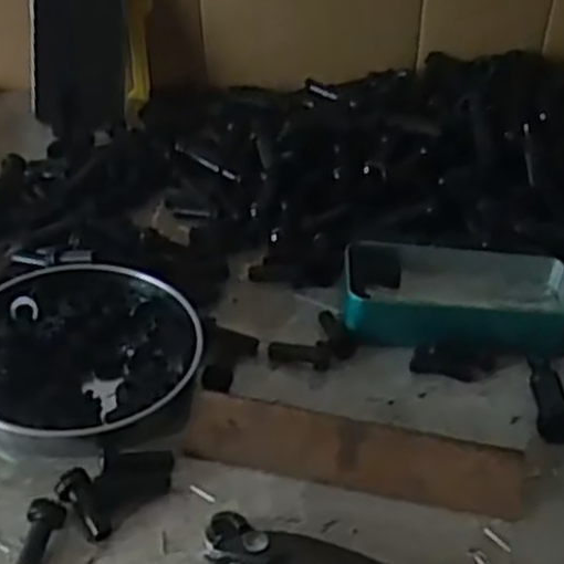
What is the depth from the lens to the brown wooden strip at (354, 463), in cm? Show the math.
Opposite edges: (190, 423), (526, 487)
True size across the line of sight ~ 18.3 cm
Size in the image = sqrt((526 - 190)**2 + (487 - 423)**2) = 342 px
Focal length ~ 870 px
Depth = focal length * true size / size in the image = 870 * 18.3 / 342 = 46.6 cm
